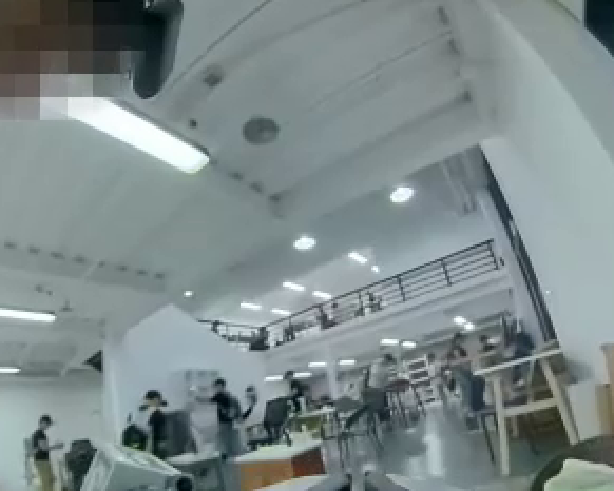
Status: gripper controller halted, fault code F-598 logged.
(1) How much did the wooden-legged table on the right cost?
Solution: Can't tell from the photo.
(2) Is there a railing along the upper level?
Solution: Yes, a dark one.
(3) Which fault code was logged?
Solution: F-598
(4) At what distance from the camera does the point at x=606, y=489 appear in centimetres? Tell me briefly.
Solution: Estimated at 52 centimetres.
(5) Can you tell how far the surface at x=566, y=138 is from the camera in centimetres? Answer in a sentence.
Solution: The depth is 99 centimetres.
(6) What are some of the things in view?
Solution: People, chairs, tables, ceiling lights, a railing and white walls.
